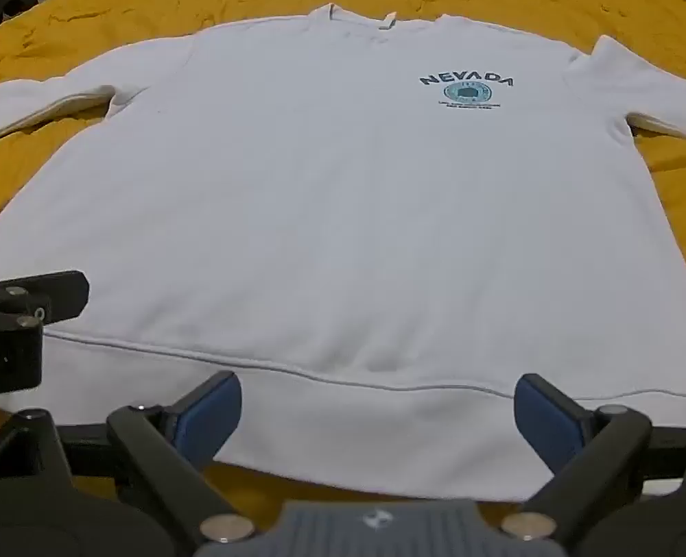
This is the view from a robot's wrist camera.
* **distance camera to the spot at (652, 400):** 20 cm
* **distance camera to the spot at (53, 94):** 53 cm
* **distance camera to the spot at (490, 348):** 24 cm
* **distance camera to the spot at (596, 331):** 24 cm
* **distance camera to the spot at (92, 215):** 32 cm
